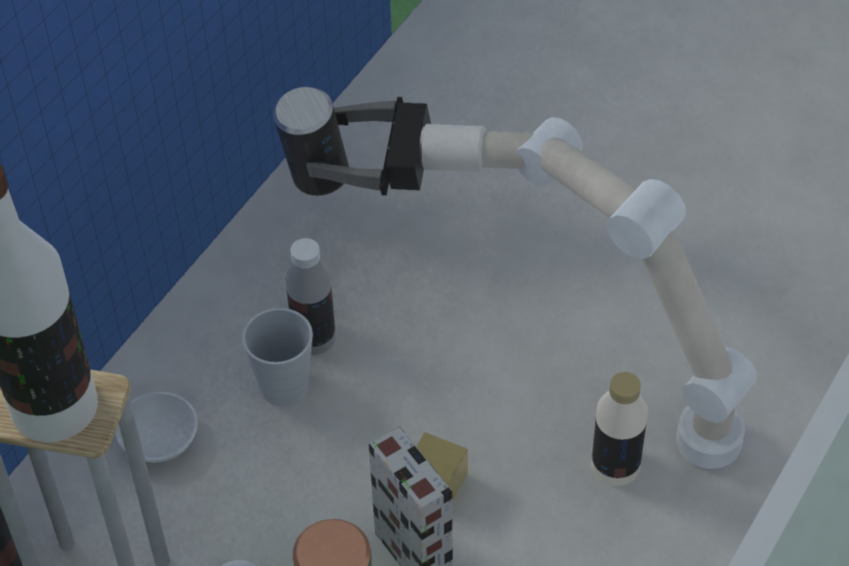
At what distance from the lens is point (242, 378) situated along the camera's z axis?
6.529ft

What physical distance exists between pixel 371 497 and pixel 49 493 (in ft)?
1.089

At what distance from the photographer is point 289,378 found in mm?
1917

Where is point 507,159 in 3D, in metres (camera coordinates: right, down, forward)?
(0.090, -0.134, 1.983)

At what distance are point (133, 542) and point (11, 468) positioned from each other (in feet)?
2.160

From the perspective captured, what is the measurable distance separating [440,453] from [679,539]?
0.844 ft

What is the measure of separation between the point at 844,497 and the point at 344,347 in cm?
67.5

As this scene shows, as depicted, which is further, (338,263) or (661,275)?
(338,263)

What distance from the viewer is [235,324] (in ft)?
6.679

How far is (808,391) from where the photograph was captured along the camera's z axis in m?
1.967

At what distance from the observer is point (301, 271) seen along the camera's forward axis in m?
1.910

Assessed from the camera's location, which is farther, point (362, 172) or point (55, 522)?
point (362, 172)

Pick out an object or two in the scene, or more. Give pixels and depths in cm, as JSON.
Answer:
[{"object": "bottle", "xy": [619, 432], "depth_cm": 181.9}, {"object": "cup", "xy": [279, 345], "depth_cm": 196.8}]

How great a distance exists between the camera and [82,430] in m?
1.573

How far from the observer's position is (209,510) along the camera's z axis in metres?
1.886

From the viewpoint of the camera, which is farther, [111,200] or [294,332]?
[111,200]

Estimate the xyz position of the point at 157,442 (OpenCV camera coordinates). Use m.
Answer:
(-0.282, 0.169, 1.935)

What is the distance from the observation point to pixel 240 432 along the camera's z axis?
194.5 cm
